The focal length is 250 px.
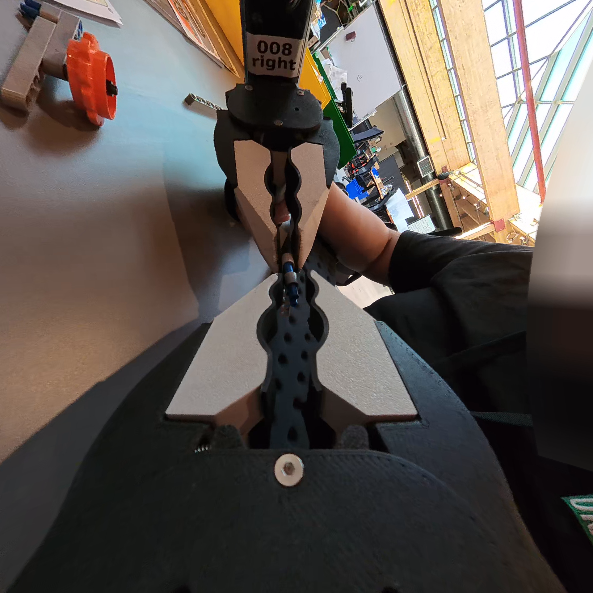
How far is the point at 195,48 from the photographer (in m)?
0.31

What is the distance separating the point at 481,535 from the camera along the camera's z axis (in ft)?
0.14

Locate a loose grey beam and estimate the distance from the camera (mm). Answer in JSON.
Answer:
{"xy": [202, 104], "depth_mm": 256}

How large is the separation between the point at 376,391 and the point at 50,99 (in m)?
0.21

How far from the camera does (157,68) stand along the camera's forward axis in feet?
0.74

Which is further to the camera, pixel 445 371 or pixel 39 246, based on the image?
pixel 445 371

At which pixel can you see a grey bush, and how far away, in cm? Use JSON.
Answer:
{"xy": [291, 282], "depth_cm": 13.8}

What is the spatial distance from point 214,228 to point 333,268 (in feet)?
0.69

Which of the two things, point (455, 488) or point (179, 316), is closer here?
point (455, 488)

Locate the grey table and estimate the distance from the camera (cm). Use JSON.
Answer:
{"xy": [96, 224], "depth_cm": 12.8}

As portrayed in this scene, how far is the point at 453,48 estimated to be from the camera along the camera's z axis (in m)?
4.42

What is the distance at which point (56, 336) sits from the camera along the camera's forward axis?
99mm

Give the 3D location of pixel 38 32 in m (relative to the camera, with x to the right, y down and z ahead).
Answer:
(-0.135, -0.138, 0.130)

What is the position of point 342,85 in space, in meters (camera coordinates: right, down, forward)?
(0.233, -1.065, 1.258)

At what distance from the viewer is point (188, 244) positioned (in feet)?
0.58

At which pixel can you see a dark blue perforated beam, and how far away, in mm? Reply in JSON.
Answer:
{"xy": [290, 369], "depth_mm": 186}

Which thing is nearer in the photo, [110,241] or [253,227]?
[110,241]

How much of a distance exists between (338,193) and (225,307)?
265 mm

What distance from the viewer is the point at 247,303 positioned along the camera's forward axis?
106 millimetres

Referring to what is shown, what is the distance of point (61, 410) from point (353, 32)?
420.1 cm

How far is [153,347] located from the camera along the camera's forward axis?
5.09 inches
